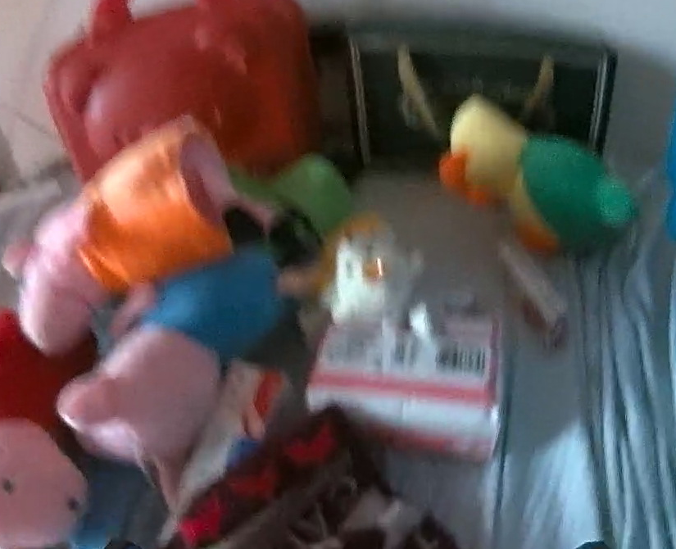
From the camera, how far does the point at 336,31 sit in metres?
0.542

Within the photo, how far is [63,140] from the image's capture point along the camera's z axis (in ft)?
1.701

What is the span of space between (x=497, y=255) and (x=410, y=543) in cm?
27.6

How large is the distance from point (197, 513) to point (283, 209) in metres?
0.267

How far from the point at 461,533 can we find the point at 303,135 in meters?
0.422

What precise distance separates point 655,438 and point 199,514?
0.929 feet

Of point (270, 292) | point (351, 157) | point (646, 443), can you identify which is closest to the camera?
point (646, 443)

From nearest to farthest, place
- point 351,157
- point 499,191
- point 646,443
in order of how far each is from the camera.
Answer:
point 646,443 → point 499,191 → point 351,157

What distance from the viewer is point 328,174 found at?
1.597ft

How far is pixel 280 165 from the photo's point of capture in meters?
0.538

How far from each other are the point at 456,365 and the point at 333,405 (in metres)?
0.077

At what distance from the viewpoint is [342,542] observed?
0.230m

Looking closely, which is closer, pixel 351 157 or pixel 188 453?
pixel 188 453

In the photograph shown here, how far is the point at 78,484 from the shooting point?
265 mm

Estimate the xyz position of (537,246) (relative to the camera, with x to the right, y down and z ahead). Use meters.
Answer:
(0.174, -0.031, 0.422)

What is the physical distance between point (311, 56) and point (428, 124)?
0.159m

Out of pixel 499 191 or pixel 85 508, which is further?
pixel 499 191

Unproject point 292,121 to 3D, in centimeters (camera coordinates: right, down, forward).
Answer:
(-4.8, -16.3, 51.6)

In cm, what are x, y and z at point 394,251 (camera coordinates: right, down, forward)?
(3.5, -1.5, 31.9)

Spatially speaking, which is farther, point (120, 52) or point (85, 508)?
point (120, 52)

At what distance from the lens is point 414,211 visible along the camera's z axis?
50.5 cm

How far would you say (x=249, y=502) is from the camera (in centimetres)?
24.8

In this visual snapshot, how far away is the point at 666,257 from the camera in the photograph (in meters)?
0.396
